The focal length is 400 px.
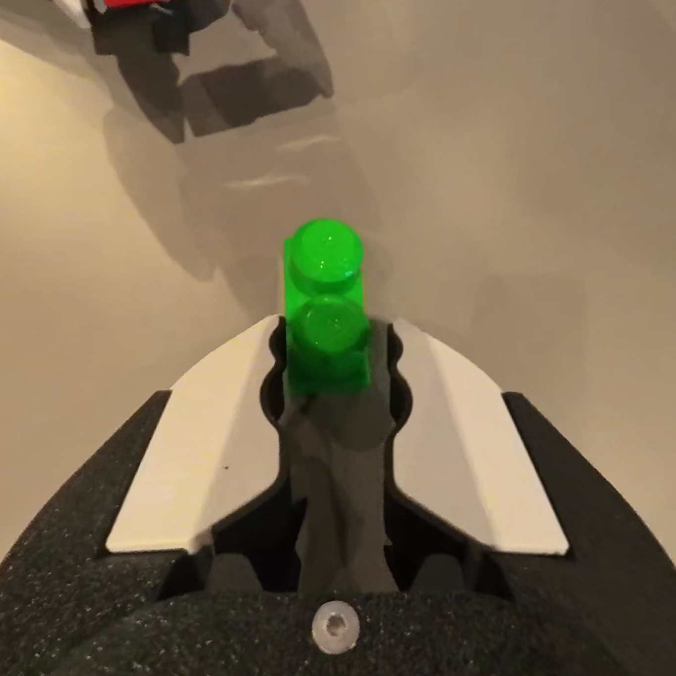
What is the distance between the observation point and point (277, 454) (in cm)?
7.6

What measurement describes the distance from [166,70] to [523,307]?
0.224 meters

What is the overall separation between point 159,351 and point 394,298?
0.345ft

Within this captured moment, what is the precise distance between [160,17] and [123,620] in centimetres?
29.3

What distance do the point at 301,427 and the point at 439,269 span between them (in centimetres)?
10.1

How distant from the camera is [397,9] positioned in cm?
26.1

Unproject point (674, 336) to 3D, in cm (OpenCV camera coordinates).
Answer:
(16.6, 0.1, 19.8)

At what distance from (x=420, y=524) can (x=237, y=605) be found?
1.26 inches

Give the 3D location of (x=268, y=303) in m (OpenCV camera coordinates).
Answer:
(-0.031, -0.014, 0.177)

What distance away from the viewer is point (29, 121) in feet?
0.642

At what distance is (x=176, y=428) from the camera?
0.081m

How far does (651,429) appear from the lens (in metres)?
0.178

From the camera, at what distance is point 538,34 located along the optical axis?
10.65 inches

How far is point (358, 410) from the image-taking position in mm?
165

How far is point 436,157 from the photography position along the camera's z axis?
221 millimetres

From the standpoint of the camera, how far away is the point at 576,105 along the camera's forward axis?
250 millimetres

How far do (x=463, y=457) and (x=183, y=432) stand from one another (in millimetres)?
56

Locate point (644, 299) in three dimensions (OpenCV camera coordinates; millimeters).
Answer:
(155, -18, 204)
